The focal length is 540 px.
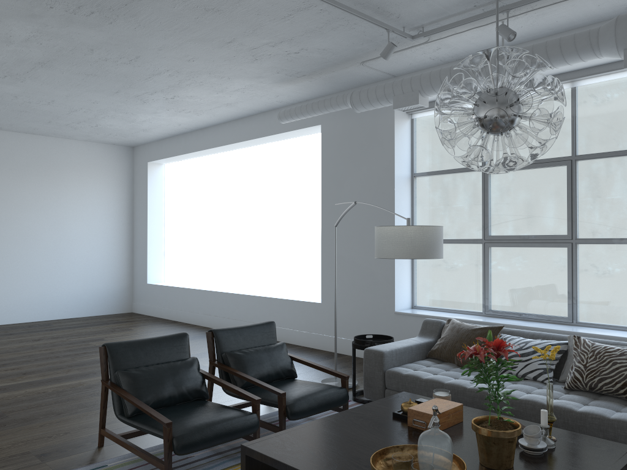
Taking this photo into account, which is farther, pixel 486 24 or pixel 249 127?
pixel 249 127

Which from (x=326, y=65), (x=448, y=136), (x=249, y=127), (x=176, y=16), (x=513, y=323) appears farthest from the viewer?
(x=249, y=127)

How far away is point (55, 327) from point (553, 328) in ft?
24.4

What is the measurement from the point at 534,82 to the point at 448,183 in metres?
14.7

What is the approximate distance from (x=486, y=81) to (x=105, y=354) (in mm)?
2883

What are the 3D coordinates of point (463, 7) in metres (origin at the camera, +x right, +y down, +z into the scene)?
(1.19, -1.80, 4.30)

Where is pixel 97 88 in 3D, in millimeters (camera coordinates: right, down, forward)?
(-2605, -1770, 6553)

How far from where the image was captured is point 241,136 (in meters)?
8.14

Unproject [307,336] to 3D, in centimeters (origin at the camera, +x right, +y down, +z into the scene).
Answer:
(-8, 132, 706)

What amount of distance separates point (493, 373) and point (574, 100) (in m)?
3.64

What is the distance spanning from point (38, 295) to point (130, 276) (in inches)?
66.1

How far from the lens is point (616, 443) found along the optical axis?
2598mm

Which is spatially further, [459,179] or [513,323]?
[459,179]

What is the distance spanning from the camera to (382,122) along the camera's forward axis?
6231 millimetres

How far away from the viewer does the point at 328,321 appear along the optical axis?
682cm

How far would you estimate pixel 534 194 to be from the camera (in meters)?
17.9

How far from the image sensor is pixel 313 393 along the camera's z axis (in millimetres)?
3778

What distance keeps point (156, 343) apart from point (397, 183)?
3369 millimetres

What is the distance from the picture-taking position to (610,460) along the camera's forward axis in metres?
2.39

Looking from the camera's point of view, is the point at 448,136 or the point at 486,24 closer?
the point at 448,136

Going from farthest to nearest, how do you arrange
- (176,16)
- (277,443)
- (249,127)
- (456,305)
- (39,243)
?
(456,305) → (39,243) → (249,127) → (176,16) → (277,443)

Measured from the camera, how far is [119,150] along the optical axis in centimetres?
1043

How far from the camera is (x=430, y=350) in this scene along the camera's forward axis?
4.49 m
